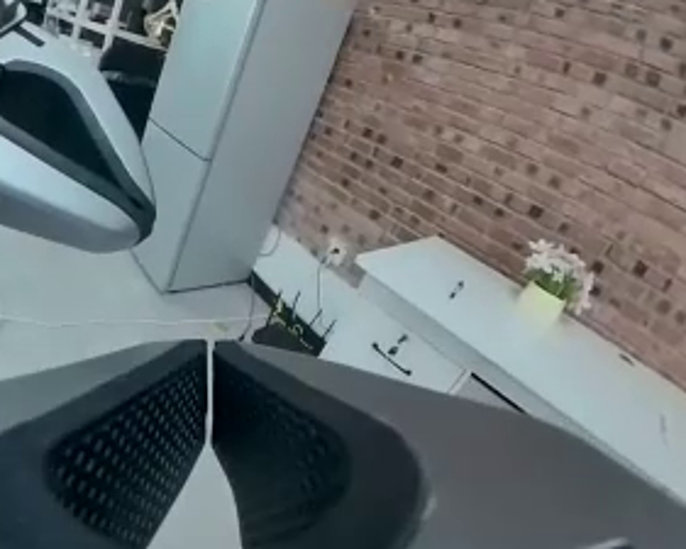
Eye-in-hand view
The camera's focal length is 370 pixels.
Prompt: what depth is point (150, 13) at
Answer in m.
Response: 1.88m

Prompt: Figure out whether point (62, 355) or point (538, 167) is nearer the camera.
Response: Point (62, 355)

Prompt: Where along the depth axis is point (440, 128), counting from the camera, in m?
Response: 1.42m

